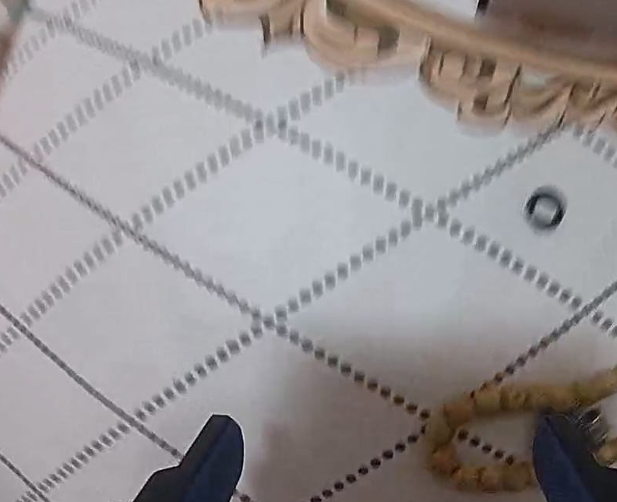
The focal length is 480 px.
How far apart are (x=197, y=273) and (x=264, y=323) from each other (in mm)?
29

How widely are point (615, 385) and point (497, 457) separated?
49 mm

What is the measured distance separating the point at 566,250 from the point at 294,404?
10.5cm

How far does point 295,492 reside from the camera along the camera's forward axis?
0.477 ft

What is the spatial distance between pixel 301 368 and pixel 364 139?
0.261ft

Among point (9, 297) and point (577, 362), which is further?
point (9, 297)

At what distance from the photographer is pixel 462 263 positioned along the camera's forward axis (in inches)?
5.89

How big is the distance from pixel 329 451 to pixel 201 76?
14.3cm

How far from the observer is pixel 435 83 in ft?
0.526

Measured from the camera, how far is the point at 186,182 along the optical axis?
0.166 meters

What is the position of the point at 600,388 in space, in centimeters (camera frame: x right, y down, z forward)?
(9.8, 4.6, 13.6)

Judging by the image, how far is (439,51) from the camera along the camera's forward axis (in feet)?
0.532

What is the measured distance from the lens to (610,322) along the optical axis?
5.49 inches

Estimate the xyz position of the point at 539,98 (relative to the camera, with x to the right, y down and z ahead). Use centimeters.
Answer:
(8.2, -5.8, 15.5)

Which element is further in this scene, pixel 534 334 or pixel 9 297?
pixel 9 297

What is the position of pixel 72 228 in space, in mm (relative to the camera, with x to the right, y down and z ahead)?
(-92, -10, 170)

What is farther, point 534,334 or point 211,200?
point 211,200

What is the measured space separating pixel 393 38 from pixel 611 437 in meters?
0.166

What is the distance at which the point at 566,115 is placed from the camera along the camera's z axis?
152 millimetres

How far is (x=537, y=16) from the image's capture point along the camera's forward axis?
156mm

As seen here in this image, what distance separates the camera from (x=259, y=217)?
161mm
